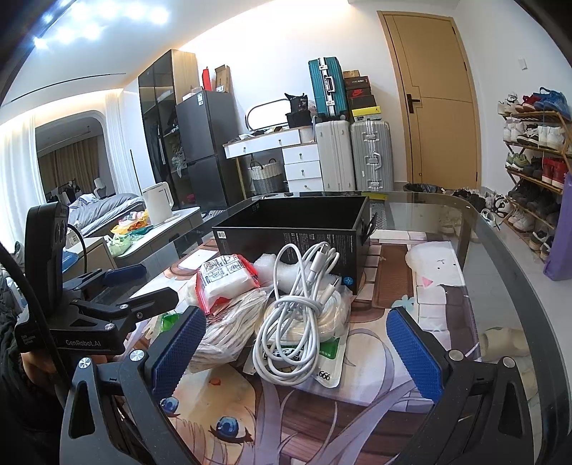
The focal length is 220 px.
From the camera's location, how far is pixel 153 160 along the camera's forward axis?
2445 mm

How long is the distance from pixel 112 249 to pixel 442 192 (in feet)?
5.411

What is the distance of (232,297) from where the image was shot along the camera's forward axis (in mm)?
200

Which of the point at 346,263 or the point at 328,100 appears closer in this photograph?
the point at 346,263

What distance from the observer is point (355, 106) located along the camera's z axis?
1605 mm

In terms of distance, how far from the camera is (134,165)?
2.531 meters

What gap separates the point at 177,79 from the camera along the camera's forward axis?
1.777m

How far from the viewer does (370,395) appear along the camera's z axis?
0.121 meters

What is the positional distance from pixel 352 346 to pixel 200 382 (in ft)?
0.431

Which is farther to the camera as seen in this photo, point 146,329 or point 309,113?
point 309,113

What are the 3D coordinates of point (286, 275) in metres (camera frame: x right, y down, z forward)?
(-0.010, 0.028, 0.220)

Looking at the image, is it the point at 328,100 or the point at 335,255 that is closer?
the point at 335,255

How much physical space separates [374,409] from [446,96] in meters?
2.635

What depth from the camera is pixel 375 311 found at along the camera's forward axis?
0.195m

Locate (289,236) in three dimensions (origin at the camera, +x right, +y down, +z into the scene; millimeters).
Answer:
(-7, -11, 222)

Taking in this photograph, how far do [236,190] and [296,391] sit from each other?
248.7 cm

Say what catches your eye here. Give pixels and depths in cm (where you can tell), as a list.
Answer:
- red-and-white packet (223,279): 20.1 cm
- white cable coil (300,315)
- open black box (297,229): 21.5 cm

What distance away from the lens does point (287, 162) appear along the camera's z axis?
6.452 feet
